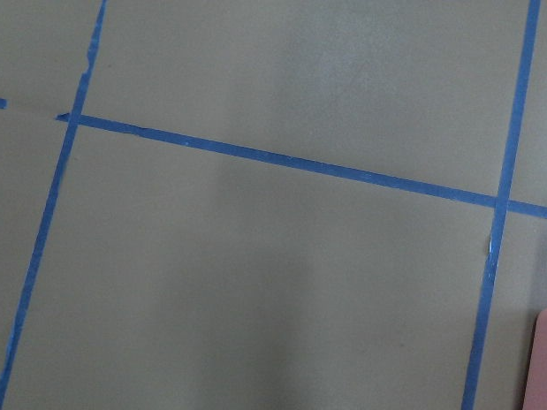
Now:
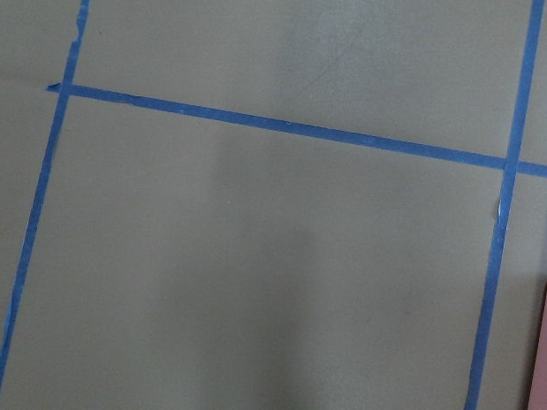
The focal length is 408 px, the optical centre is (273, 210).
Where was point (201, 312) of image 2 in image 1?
[200, 340]
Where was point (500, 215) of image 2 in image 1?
[491, 251]
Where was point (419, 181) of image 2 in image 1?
[413, 217]
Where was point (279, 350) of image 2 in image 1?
[275, 379]
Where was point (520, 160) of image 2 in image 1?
[510, 199]
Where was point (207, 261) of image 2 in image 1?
[207, 290]
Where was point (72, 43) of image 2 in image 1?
[83, 75]
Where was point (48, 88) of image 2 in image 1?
[57, 118]
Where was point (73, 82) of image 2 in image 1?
[82, 112]
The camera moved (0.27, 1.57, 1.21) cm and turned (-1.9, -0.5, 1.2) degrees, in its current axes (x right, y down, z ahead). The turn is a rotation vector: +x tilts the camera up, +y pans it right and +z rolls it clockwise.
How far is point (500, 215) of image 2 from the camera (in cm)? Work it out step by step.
Match in image 1: (491, 251)
Lens distortion: small
With the camera's turn undone = (491, 251) rotated by (1.9, 0.5, -1.2) degrees = (496, 233)
Shift in y = 233 - 215 = 18 px
Pixels from centre = 233 - 210 = 23 px
Depth = (focal length * move down - pixels from centre * move ahead) / shift = (408 * 1.57 - 23 * 1.21) / 18 = (640.56 - 27.83) / 18 = 612.73 / 18 = 34.0 cm
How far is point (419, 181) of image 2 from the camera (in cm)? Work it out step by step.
Match in image 1: (413, 217)
Lens distortion: small
With the camera's turn undone = (413, 217) rotated by (1.9, 0.5, -1.2) degrees = (417, 200)
Shift in y = 200 - 181 = 19 px
Pixels from centre = 200 - 210 = -10 px
Depth = (focal length * move down - pixels from centre * move ahead) / shift = (408 * 1.57 - (-10) * 1.21) / 19 = (640.56 - (-12.1)) / 19 = 652.66 / 19 = 34.4 cm
